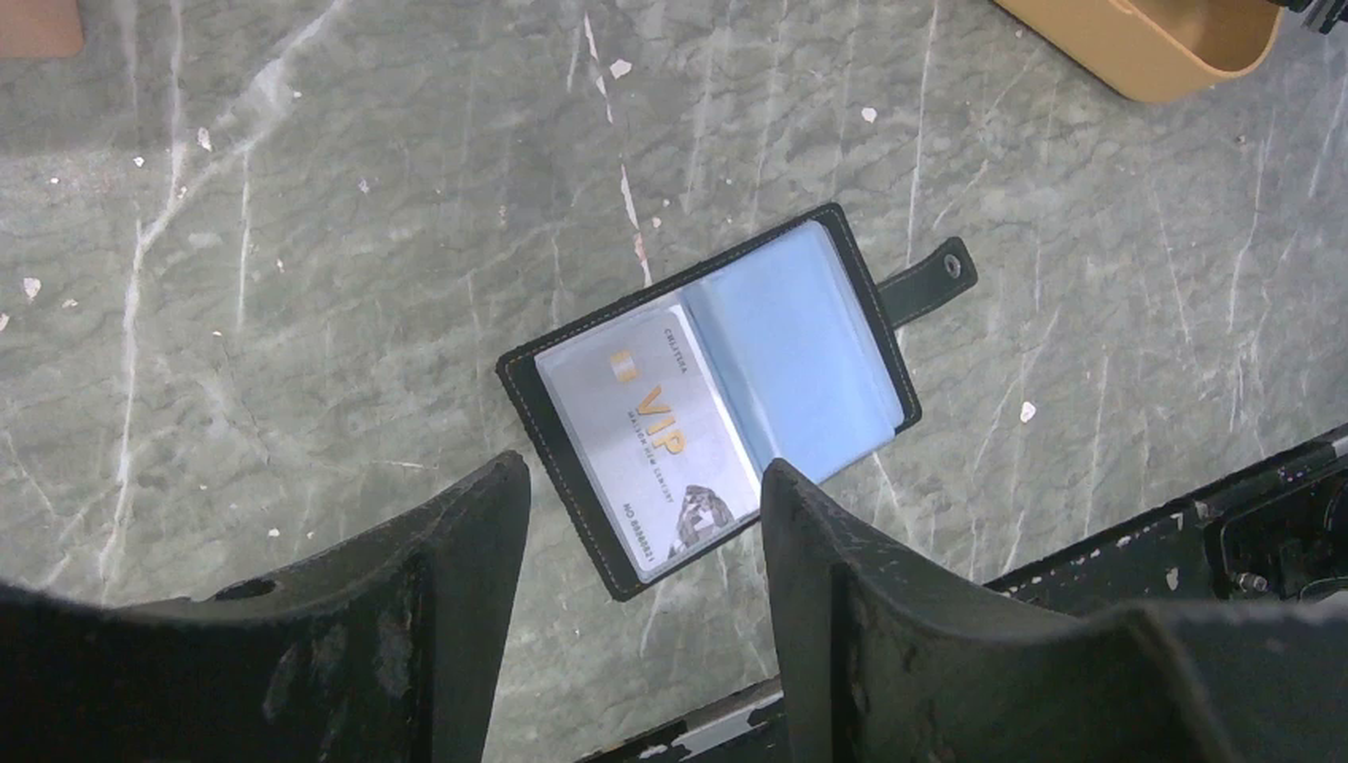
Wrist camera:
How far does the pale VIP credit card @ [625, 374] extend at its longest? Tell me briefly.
In real life, the pale VIP credit card @ [625, 374] is about 9.3cm long.
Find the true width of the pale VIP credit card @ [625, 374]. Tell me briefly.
The real width of the pale VIP credit card @ [625, 374] is roughly 5.9cm.
